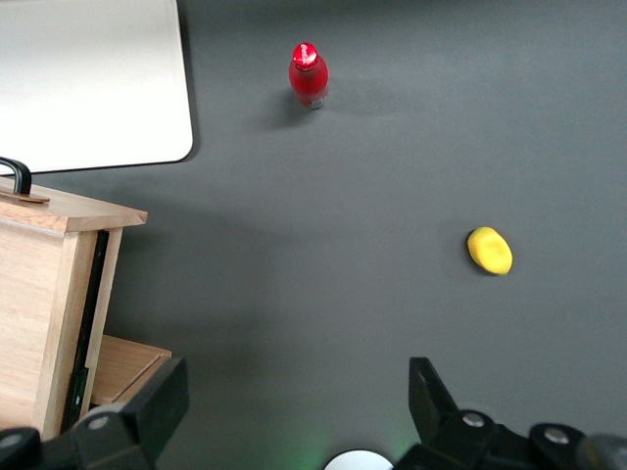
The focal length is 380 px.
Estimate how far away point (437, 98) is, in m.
0.606
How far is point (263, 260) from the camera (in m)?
0.645
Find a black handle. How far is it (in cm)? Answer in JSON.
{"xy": [23, 173], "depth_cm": 36.7}
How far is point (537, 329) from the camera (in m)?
0.660
